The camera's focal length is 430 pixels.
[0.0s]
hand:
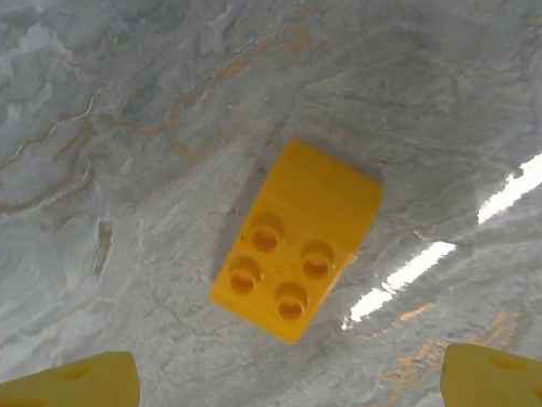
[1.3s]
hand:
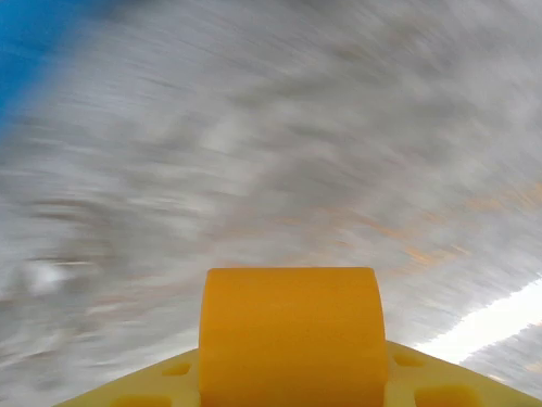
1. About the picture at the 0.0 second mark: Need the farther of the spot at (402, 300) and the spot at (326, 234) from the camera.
The spot at (402, 300) is the farther one.
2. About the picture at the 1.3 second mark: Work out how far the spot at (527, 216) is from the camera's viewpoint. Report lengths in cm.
15.6 centimetres from the camera.
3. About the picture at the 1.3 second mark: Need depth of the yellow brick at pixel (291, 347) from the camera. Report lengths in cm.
That's 6.7 centimetres.
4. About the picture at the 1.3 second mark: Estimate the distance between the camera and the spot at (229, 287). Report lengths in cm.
7.3 centimetres or so.
